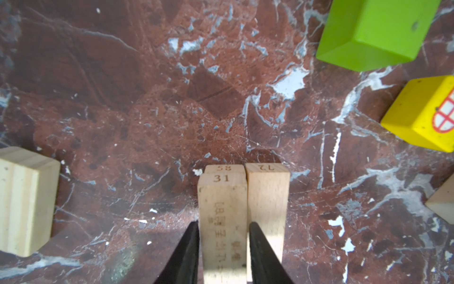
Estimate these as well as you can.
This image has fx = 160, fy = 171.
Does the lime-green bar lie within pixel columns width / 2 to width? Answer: yes
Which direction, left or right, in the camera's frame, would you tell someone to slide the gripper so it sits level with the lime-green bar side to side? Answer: right
